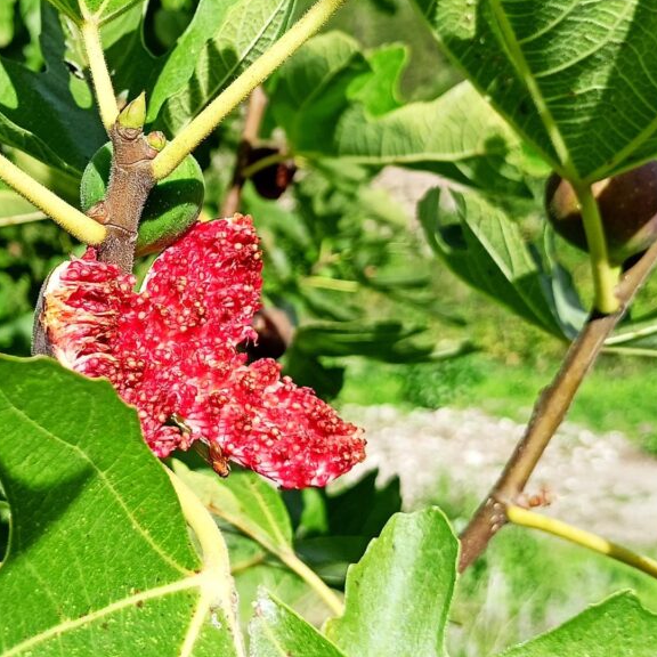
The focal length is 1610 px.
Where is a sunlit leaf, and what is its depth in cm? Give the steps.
Pixel: (387, 126)
Edge pixels: (272, 76), (532, 168)
Span in the image = √((532 − 272)² + (168 − 76)²) = 276 px
True span ≈ 10.5 cm
Distance = focal length × true span ÷ span in the image = 1610 × 10.5 ÷ 276 = 61.2 cm
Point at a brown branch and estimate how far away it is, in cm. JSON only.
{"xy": [577, 366], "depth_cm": 47.8}
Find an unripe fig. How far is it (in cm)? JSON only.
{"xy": [617, 209], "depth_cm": 47.5}
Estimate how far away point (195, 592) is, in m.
0.36
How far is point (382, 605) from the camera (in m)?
0.40
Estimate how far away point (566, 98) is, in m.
0.44
